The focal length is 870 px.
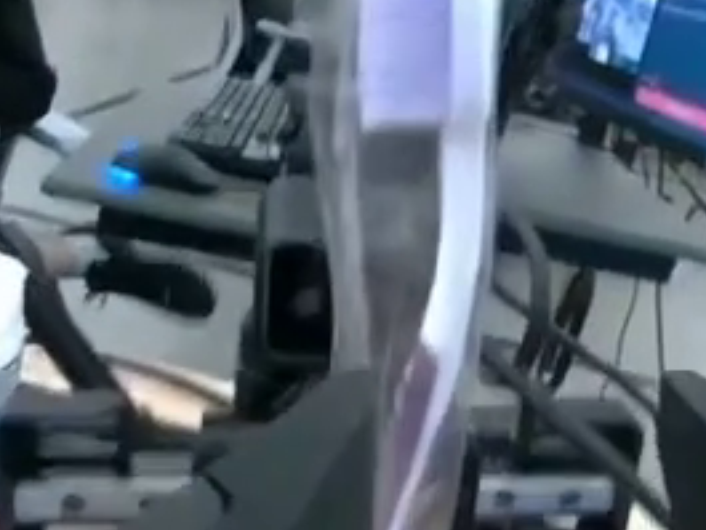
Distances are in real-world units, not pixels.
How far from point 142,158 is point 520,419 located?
85.3 centimetres

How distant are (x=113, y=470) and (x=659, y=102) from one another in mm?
785

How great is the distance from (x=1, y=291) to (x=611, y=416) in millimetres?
298

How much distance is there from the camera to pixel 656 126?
2.901ft

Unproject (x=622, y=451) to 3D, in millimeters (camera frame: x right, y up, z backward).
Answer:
(80, -55, -249)

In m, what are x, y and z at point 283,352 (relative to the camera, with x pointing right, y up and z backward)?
(-0.020, -0.026, -0.263)

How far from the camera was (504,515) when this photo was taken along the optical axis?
0.252 m

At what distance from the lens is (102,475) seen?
0.802 ft

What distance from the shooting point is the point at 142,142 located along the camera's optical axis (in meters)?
1.118

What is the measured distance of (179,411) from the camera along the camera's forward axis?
2.375ft

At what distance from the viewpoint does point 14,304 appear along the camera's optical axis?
0.426 m

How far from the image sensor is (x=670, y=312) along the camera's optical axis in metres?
3.612

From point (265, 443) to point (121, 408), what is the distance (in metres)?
0.172

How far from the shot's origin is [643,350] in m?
3.182

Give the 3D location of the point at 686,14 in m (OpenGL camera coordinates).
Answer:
(0.342, 0.257, -0.850)

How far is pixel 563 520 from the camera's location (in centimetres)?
26.1
